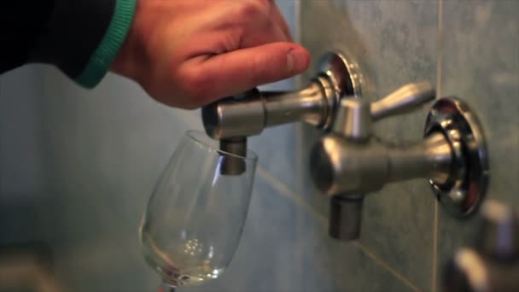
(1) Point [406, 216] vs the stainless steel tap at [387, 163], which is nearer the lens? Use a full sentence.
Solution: In the comparison between point [406, 216] and the stainless steel tap at [387, 163], the closer to the camera is the stainless steel tap at [387, 163].
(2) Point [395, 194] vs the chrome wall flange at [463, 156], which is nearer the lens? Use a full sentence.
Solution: In the comparison between point [395, 194] and the chrome wall flange at [463, 156], the closer to the camera is the chrome wall flange at [463, 156].
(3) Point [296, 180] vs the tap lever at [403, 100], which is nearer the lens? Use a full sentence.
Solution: In the comparison between point [296, 180] and the tap lever at [403, 100], the closer to the camera is the tap lever at [403, 100].
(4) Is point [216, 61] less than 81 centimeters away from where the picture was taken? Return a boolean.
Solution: True
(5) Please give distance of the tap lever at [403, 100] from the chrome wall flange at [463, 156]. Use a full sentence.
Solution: Going straight from the tap lever at [403, 100] to the chrome wall flange at [463, 156] covers 0.050 meters.
